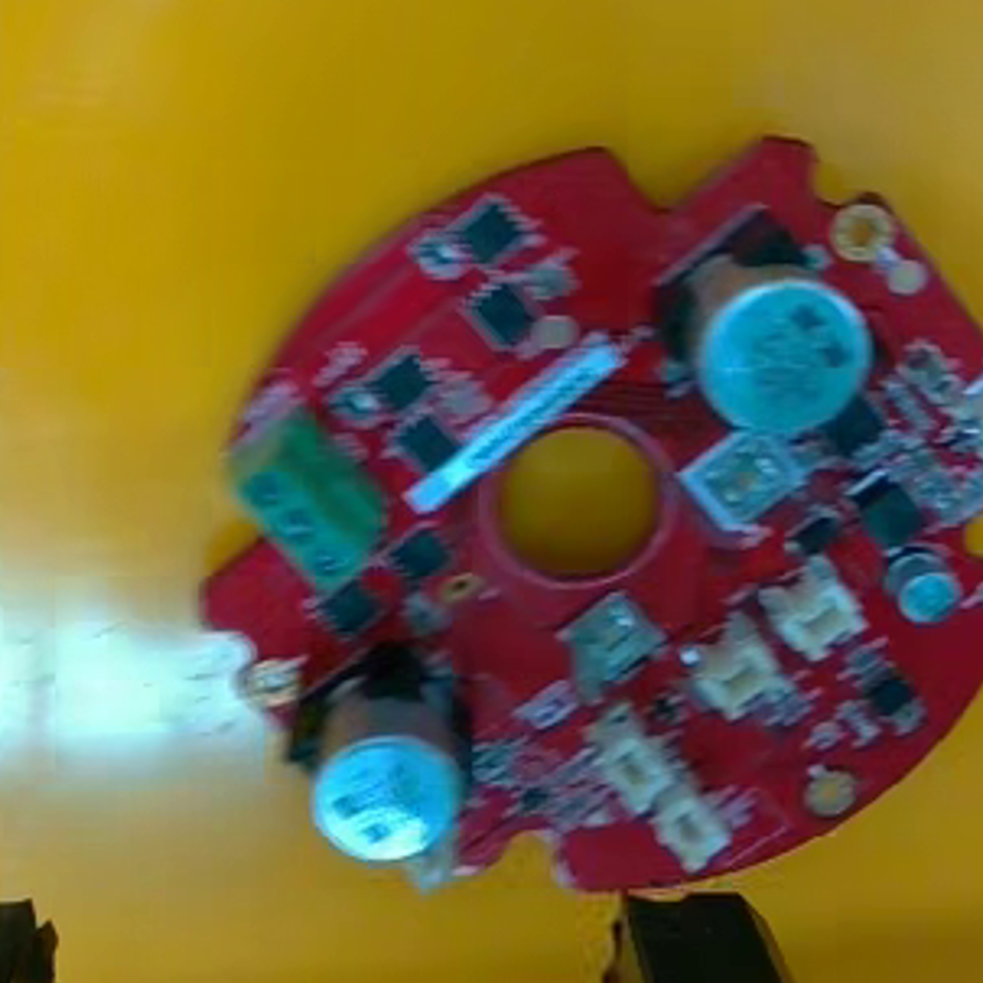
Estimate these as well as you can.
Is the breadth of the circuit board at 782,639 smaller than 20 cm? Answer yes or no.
yes

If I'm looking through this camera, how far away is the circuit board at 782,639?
The camera sees the circuit board at 782,639 at a depth of 152 mm.

